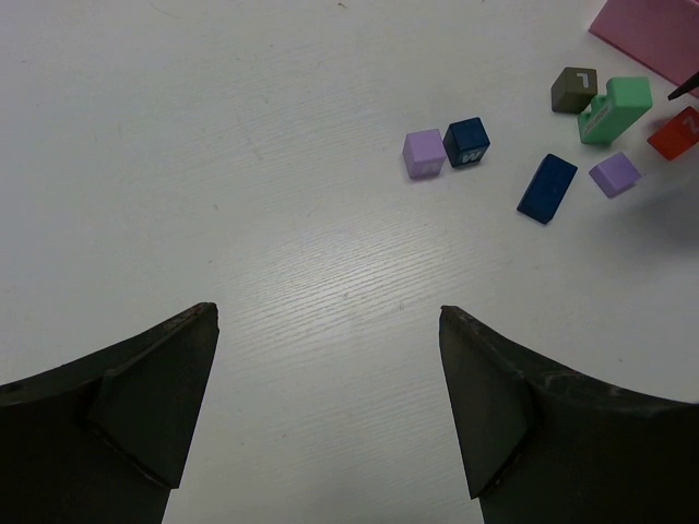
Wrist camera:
What is the distance between the camera and the red cube at pixel (676, 131) in millimetres? Return JSON.
Answer: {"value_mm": 380}
Tell me how far into the scene the green brick at pixel (614, 109) sits, measured from the camera. I need it in millimetres. Return JSON.
Answer: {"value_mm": 358}
What's the range from the camera to the lilac cube at pixel (425, 153) in millimetres? Return JSON.
Answer: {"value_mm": 374}
What's the distance to the dark olive cube at pixel (573, 90) from the camera position in millimetres? Return JSON.
Answer: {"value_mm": 391}
Distance of the navy cube at pixel (466, 141) from the lens in millimetres? Return JSON.
Answer: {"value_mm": 377}
Find out if pixel (682, 164) is farther than 750 mm from the camera
Return JSON.
Answer: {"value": false}
Find the depth of the blue brick at pixel (546, 186). I need it in millimetres. Return JSON.
Answer: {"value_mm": 382}
